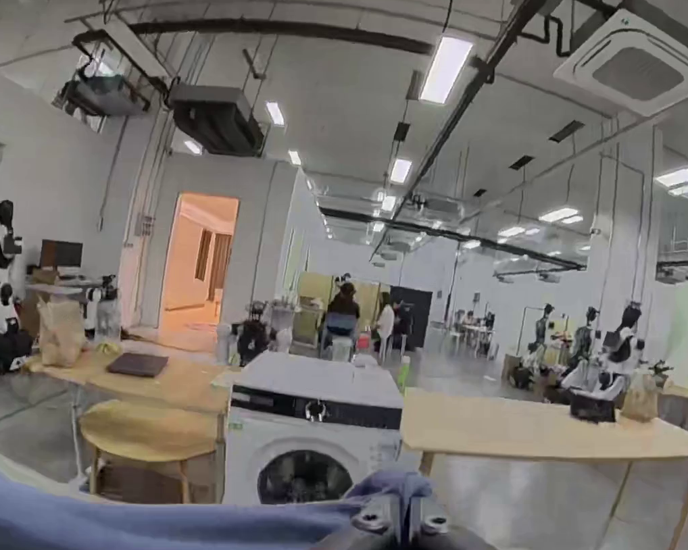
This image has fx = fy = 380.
straight-line distance the spot at pixel (329, 169) to the spot at pixel (109, 193) (feet): 15.6
point-to-point distance the spot at pixel (178, 384)–the spot at pixel (167, 84) (feet): 18.0
Euclidean the spot at pixel (362, 189)–the spot at pixel (130, 432) (feet): 25.3
camera depth of the spot at pixel (130, 432) (feet): 4.8
depth to the spot at pixel (178, 384) (feet): 4.6
